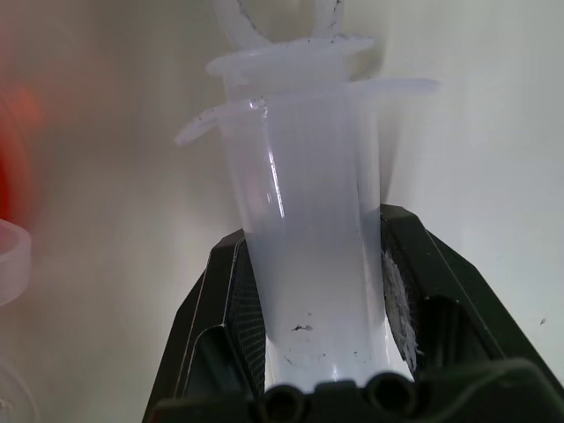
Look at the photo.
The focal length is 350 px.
### Guess how far point column 342, row 137 is from the lens. (in cm)
Around 7.1 centimetres

### Tell me the distance between point column 409, row 309 and point column 325, row 144. (in cm)
Around 3.6 centimetres

### How far are point column 253, row 254 and point column 342, row 137 from each other in cm?
Around 3.3 centimetres

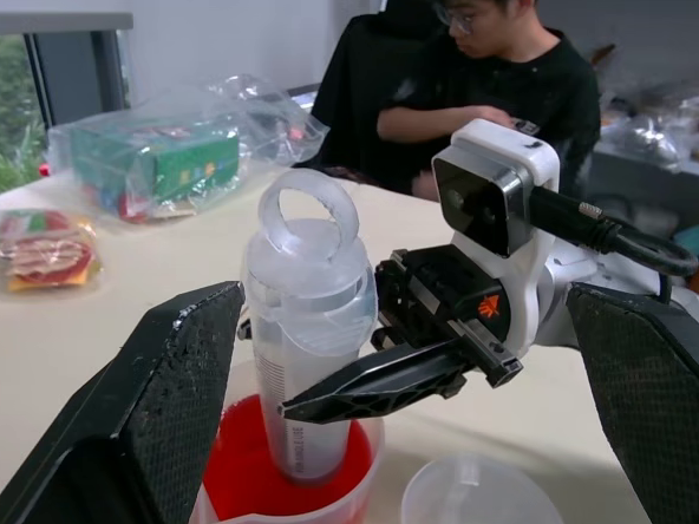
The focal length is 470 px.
### Guess how far point column 523, row 308 is from the lens. (in cm)
Around 20.5 centimetres

### Tell me the distance between point column 100, row 234 and point column 211, row 391. (in cm)
Around 49.9 centimetres

### How far are point column 487, row 275 and point column 409, row 518 from each other in cm?
Around 11.2 centimetres

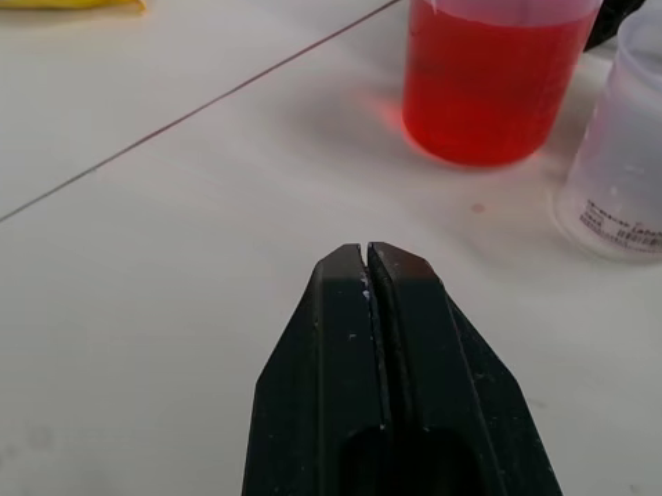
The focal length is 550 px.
### Guess how far point column 506, row 386 is from the lens. (in cm)
Around 6.7 centimetres

### Tell me the distance between point column 658, row 227 and point column 506, row 386. (in cm)
Around 21.2 centimetres

### How far are point column 496, row 173 and point column 437, row 399 from each other in cm?
Around 24.3 centimetres

